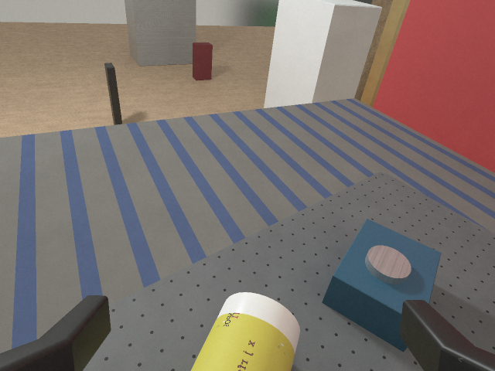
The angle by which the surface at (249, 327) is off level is 6 deg.
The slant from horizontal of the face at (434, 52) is 90 deg.
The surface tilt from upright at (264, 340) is 73 deg.
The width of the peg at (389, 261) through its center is 31 mm.
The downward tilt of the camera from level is 36 deg.
